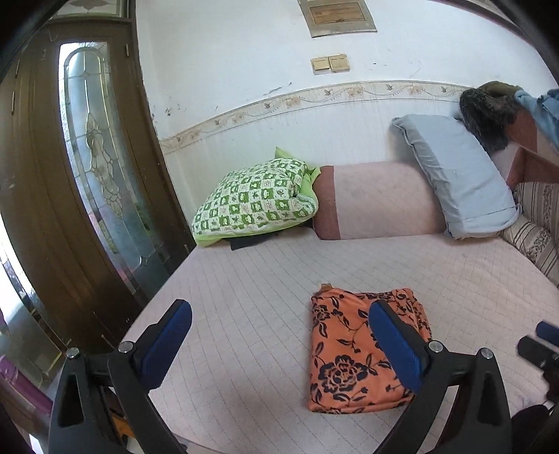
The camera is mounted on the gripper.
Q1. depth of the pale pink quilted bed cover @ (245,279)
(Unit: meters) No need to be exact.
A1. I'd estimate 0.66 meters.

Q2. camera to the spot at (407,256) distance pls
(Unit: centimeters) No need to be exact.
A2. The spot at (407,256) sits about 57 centimeters away.

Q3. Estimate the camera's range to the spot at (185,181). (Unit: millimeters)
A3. That's 1237 millimeters.

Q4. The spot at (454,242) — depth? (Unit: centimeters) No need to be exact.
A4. The spot at (454,242) sits about 55 centimeters away.

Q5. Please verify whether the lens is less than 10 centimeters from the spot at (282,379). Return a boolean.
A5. false

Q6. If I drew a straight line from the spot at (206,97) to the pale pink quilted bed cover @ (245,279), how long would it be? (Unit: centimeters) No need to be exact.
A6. Somewhere around 99 centimeters.

